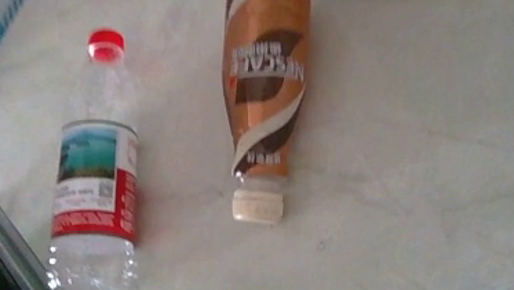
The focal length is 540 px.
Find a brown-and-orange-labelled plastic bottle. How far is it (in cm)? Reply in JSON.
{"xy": [268, 0], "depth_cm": 35.0}
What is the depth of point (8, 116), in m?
0.612
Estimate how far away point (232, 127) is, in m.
0.356
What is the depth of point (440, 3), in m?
0.340
